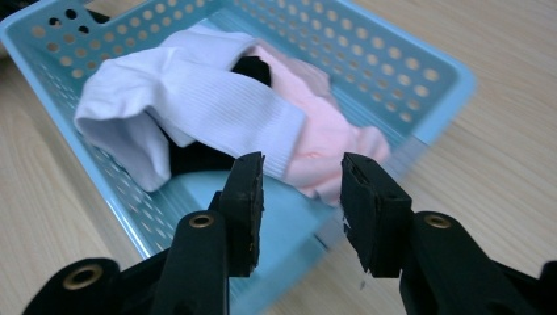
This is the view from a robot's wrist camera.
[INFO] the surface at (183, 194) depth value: 23.4 centimeters
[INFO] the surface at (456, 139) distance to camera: 24.7 centimeters
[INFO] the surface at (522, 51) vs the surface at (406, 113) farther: the surface at (522, 51)
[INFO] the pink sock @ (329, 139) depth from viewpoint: 24.0 centimeters
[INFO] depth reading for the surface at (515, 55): 28.8 centimeters
